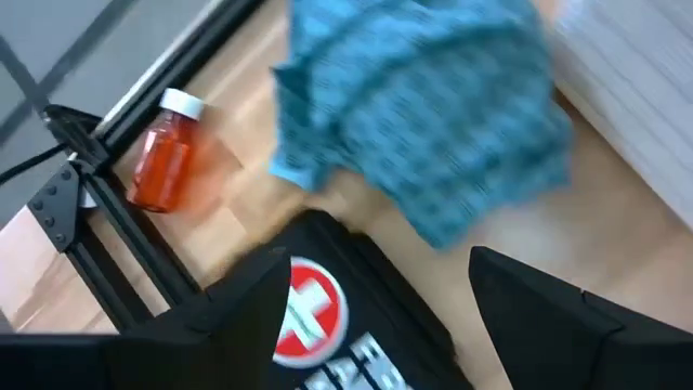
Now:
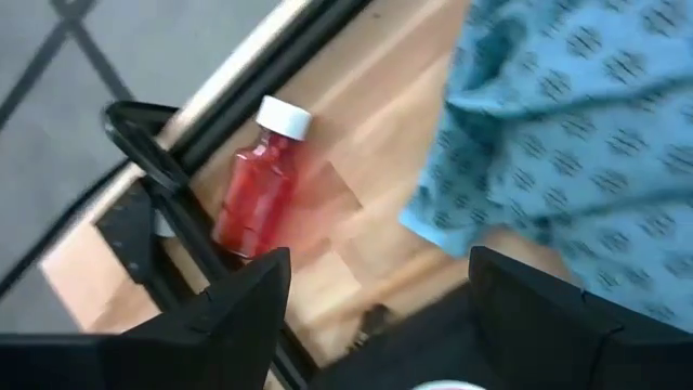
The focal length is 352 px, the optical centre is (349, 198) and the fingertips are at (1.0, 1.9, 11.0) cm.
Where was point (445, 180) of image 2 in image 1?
[290, 130]
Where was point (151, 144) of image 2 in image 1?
[80, 132]
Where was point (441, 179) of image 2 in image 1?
[287, 129]
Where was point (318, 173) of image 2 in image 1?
[211, 146]
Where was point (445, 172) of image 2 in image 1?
[289, 124]
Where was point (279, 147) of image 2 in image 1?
[180, 124]
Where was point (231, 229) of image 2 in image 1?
[144, 190]
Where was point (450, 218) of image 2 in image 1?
[299, 160]
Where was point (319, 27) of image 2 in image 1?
[205, 41]
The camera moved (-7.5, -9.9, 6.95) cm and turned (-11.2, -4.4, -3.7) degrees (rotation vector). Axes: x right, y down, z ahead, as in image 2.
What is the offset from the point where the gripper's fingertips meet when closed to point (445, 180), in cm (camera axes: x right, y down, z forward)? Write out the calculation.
Match in image 1: (290, 130)
Lens distortion: small
Without the rotation = (290, 130) rotated by (11.2, 4.4, 3.7) degrees = (322, 53)
Shift in y = 53 - 180 = -127 px
Pixels from centre = 53 - 198 = -145 px
Depth = (focal length · move down - pixels from centre · move ahead) / shift = (352 · (-9.9) - (-145) · 6.95) / (-127) = (-3484.8 - (-1007.75)) / (-127) = -2477.05 / (-127) = 19.5 cm
Right of the camera = (x - centre x) · depth / focal length = (445 - 349) · 19.5 / 352 = 5.3 cm
Down from the camera = (y - centre y) · depth / focal length = (180 - 198) · 19.5 / 352 = -1.0 cm
Offset = (right, down, depth) - fingertips = (5.3, -1.0, 19.5) - (1.0, 1.9, 11.0) = (4.3, -2.9, 8.5) cm
Is that point where the fingertips would close? no
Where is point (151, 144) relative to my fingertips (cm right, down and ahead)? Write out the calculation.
Match in image 1: (80, 132)
Lens distortion: small
Without the rotation = (80, 132) rotated by (11.2, 4.4, 3.7) degrees = (113, 46)
Shift in y = 46 - 144 = -98 px
Pixels from centre = 46 - 198 = -152 px
Depth = (focal length · move down - pixels from centre · move ahead) / shift = (352 · (-9.9) - (-152) · 6.95) / (-98) = (-3484.8 - (-1056.4)) / (-98) = -2428.4 / (-98) = 24.8 cm
Right of the camera ≈ -14.2 cm
Down from the camera ≈ -3.8 cm
Offset = (right, down, depth) - fingertips = (-14.2, -3.8, 24.8) - (1.0, 1.9, 11.0) = (-15.2, -5.7, 13.8) cm
Is that point where the fingertips would close? no
